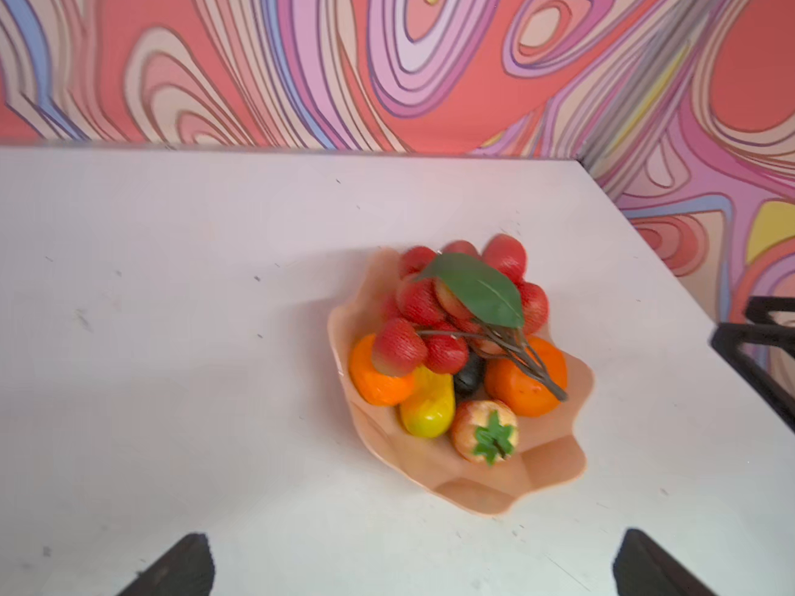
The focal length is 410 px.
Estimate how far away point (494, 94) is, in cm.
66.0
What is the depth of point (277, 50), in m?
0.482
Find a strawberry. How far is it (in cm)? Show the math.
Location: (398, 347)
Opposite edges: (373, 365), (416, 334)
Size in the image = sqrt((416 - 373)^2 + (365 - 334)^2) = 53 px
Real size: about 4.1 cm
Distance from the camera = focal length * real size / size in the image = 410 * 4.1 / 53 = 31.7 cm
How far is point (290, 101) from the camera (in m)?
0.530
